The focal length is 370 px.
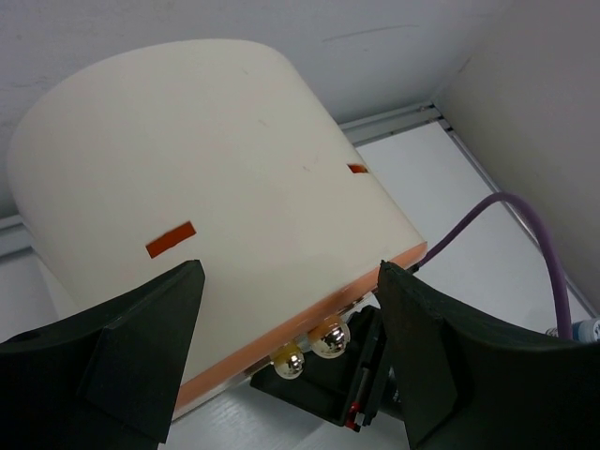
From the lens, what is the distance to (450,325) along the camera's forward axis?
8.1cm

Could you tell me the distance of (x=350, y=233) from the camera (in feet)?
0.593

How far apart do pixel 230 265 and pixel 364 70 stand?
45.7 centimetres

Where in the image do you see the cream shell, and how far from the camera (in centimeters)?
(206, 178), 17.3 centimeters

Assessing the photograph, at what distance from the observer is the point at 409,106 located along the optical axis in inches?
27.46

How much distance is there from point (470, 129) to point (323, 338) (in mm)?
677

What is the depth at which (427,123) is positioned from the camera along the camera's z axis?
687 millimetres

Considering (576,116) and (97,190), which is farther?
(576,116)

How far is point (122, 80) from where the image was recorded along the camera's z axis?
188 mm

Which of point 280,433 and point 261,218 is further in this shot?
point 280,433

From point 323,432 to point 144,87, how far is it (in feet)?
1.149

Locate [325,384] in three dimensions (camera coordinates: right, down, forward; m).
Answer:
(0.019, 0.133, 0.305)

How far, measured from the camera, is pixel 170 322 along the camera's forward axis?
4.56 inches

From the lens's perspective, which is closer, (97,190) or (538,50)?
(97,190)

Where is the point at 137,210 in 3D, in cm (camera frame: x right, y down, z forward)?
(-7.6, -0.7, 16.8)

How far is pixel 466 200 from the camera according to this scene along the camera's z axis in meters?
0.606

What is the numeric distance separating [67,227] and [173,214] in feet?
0.196

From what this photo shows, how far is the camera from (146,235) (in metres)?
0.164
